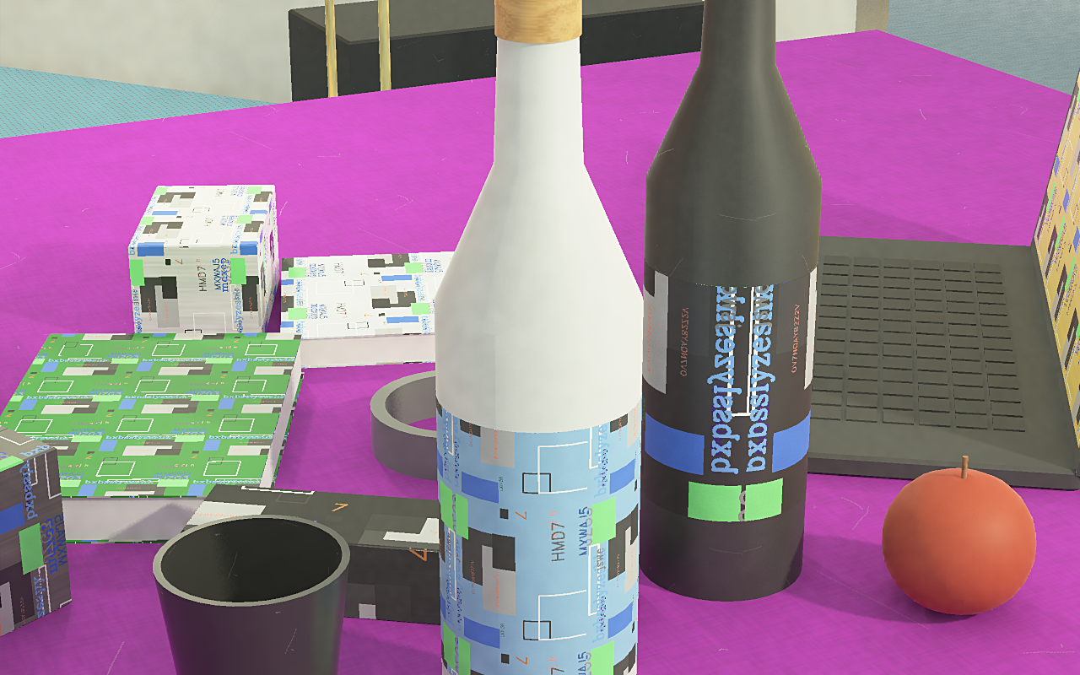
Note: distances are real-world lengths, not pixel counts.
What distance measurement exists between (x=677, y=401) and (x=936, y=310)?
381 millimetres

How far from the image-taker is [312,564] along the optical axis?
0.785 meters

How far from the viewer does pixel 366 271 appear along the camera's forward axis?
1257 millimetres

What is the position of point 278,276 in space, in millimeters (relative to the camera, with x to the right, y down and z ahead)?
(-168, -39, 1294)

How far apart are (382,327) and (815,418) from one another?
0.263 m

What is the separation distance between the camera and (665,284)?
863 millimetres

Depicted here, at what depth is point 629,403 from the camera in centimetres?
72.5

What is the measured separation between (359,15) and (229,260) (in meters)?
2.077

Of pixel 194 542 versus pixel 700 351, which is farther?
pixel 700 351

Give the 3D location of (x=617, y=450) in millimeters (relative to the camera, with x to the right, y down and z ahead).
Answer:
(28, 41, 725)

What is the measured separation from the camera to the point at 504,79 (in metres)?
0.691

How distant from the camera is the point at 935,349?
1.150 m

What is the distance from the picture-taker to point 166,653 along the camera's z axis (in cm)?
86.1

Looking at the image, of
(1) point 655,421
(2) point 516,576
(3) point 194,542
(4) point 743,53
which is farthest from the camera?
(1) point 655,421

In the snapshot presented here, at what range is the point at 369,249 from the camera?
1.355 meters

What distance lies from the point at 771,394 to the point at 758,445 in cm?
2.4

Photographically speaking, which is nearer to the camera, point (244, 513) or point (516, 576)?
point (516, 576)
